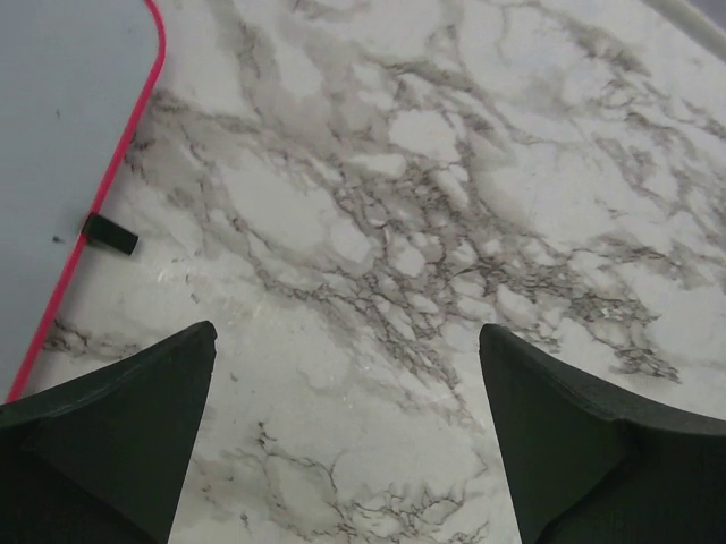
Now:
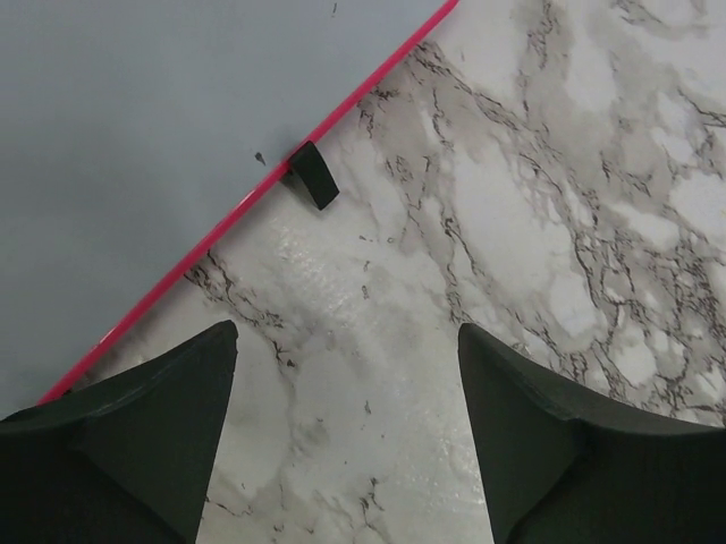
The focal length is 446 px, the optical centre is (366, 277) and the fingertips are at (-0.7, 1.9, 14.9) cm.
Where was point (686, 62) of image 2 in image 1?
[364, 34]
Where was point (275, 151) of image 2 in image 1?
[68, 228]
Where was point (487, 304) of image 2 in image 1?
[289, 267]
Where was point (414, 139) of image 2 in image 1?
[183, 171]
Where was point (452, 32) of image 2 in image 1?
[176, 76]
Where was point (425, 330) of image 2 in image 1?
[251, 305]
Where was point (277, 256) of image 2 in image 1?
[115, 302]
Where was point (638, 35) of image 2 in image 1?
[321, 25]
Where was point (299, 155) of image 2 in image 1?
[88, 226]
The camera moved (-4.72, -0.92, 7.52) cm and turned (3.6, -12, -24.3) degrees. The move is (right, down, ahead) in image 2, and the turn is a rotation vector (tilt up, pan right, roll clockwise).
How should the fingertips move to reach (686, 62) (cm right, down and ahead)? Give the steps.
Same point in image 1: (364, 34)
Lens distortion: small
Without the rotation = (364, 34) rotated by (-3.6, 12, 24.3) degrees = (552, 99)
Shift in x = 552 - 686 = -134 px
Pixels from centre = 552 - 366 = 186 px
Depth = (focal length * move right - pixels from centre * move ahead) / shift = (446 * (-4.72) - 186 * 7.52) / (-134) = (-2105.12 - 1398.72) / (-134) = -3503.84 / (-134) = 26.1 cm
Right of the camera ~ 19.0 cm
Down from the camera ~ -12.8 cm
Offset = (right, down, depth) - fingertips = (19.0, -12.8, 26.1) - (-0.7, 1.9, 14.9) = (19.7, -14.7, 11.2) cm
Between the fingers? no
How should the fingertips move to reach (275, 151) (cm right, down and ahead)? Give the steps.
Same point in image 1: (68, 228)
Lens distortion: small
Without the rotation = (68, 228) rotated by (-3.6, 12, 24.3) degrees = (223, 172)
Shift in x = 223 - 275 = -52 px
Pixels from centre = 223 - 366 = -143 px
Depth = (focal length * move right - pixels from centre * move ahead) / shift = (446 * (-4.72) - (-143) * 7.52) / (-52) = (-2105.12 - (-1075.36)) / (-52) = -1029.76 / (-52) = 19.8 cm
Right of the camera = (x - centre x) * depth / focal length = (275 - 366) * 19.8 / 446 = -4.0 cm
Down from the camera = (y - centre y) * depth / focal length = (151 - 277) * 19.8 / 446 = -5.6 cm
Offset = (right, down, depth) - fingertips = (-4.0, -5.6, 19.8) - (-0.7, 1.9, 14.9) = (-3.3, -7.5, 4.9) cm
Between the fingers? no
